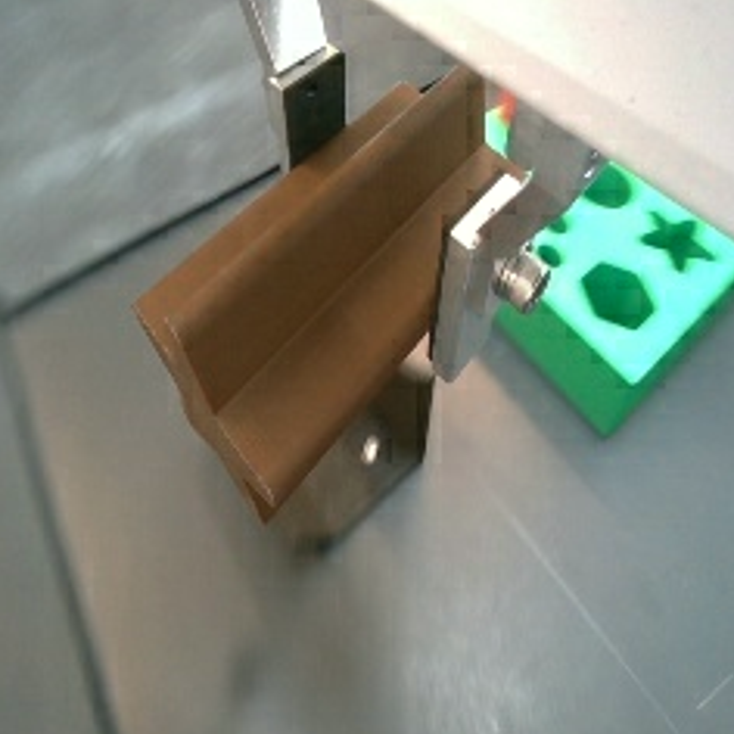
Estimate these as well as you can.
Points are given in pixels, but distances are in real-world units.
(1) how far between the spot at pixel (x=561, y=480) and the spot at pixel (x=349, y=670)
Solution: approx. 17.1 cm
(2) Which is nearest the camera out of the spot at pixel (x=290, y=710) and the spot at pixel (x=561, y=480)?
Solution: the spot at pixel (x=290, y=710)
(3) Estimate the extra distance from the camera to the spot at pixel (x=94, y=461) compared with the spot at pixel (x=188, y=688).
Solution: approx. 6.9 cm
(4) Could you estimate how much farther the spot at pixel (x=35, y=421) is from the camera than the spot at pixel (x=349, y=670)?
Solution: approx. 7.9 cm
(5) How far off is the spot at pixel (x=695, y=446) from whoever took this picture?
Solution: approx. 34.8 cm
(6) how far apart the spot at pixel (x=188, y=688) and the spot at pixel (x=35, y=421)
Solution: approx. 20.1 cm
